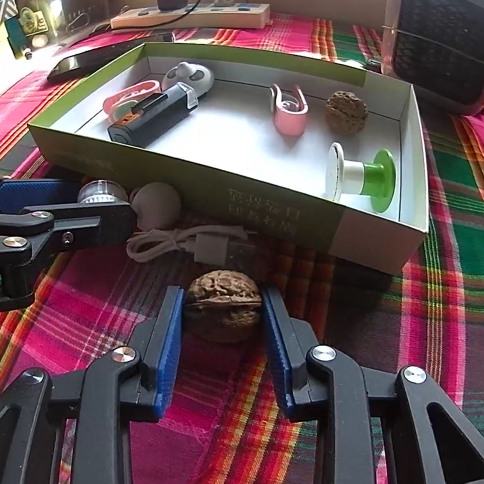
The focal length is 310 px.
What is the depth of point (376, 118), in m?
0.207
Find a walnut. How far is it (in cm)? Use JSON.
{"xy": [222, 301], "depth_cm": 10.6}
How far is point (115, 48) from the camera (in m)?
0.329
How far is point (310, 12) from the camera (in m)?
0.440
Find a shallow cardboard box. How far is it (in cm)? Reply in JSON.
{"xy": [211, 168], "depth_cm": 13.1}
